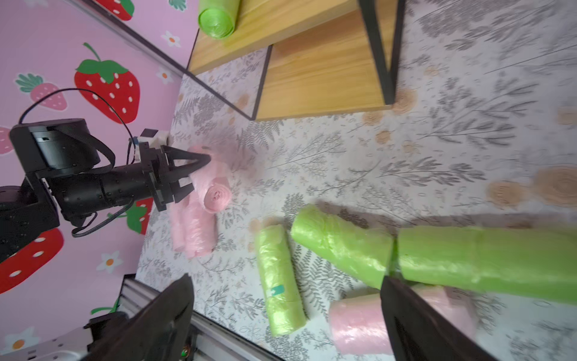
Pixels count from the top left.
- Which way should I push the pink roll seen at x=209, y=178 to get it closer to the green roll seen at x=357, y=248: left or right, from the camera's view?
Options: left | right
- right
- Is the green roll seen at x=357, y=248 inside a full-height crop that spans from the image's right edge to the gripper?
Options: no | yes
- yes
